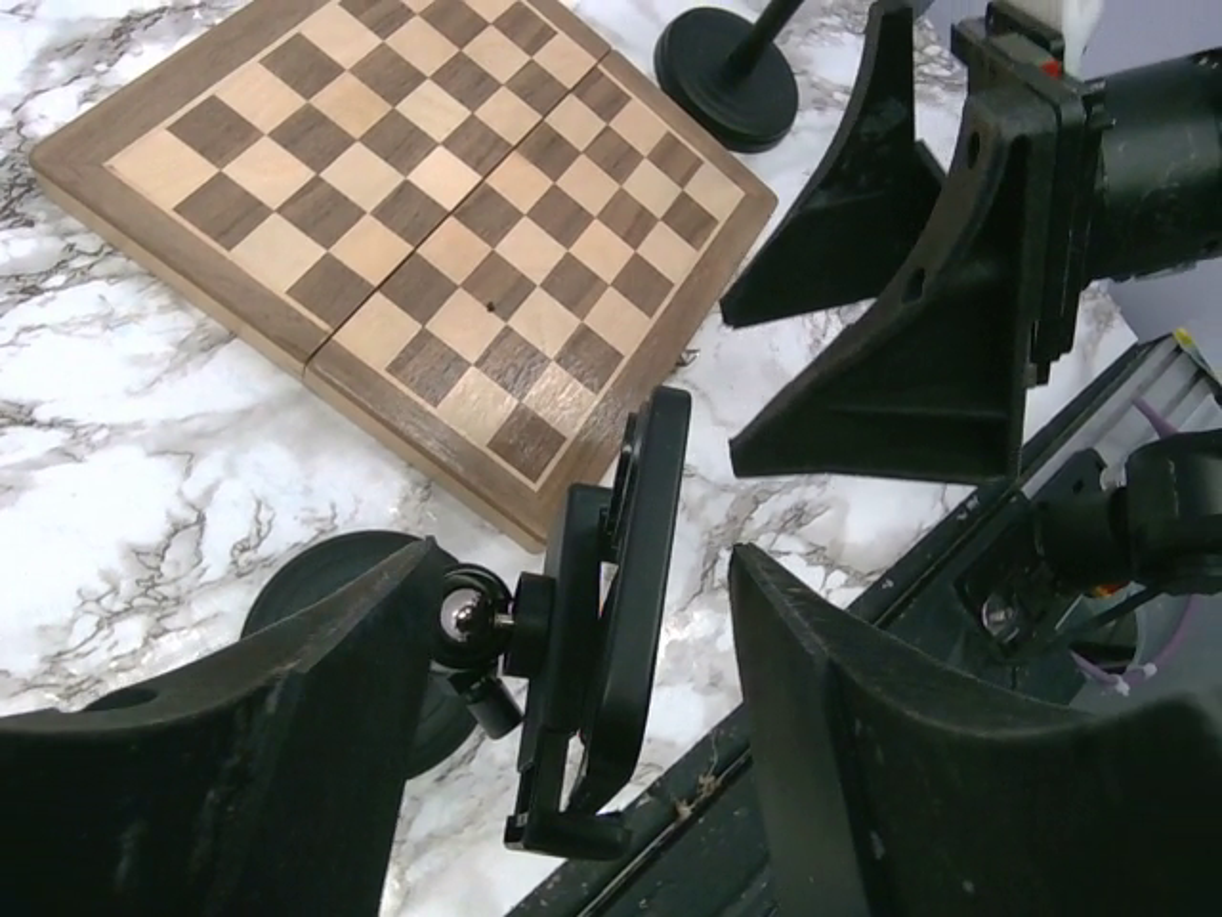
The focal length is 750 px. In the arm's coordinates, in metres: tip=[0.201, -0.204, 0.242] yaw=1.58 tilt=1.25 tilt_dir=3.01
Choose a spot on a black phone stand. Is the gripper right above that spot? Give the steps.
Black phone stand: pixel (558, 660)
Going straight down, the gripper lands at: (584, 561)
Gap right in the image ≈ 0.006 m (measured in the arm's xy plane; from this camera angle, the point appears left of the landing spot)
Gap up in the image ≈ -0.016 m
Image right, in the arm's axes = (cos(yaw), sin(yaw)) = (cos(1.58), sin(1.58)) = (-0.009, 1.000)
Image up, in the arm's axes = (-sin(yaw), cos(yaw)) = (-1.000, -0.009)
Move = gap right · image right + gap up · image up = 0.006 · (-0.009, 1.000) + (-0.016) · (-1.000, -0.009) = (0.016, 0.006) m
Goal = tip + move = (0.201, -0.204) + (0.016, 0.006) = (0.217, -0.198) m
Distance to move = √(0.016² + 0.006²) = 0.017 m
Lined up (within 0.02 m)? 0.017 < 0.02, so yes
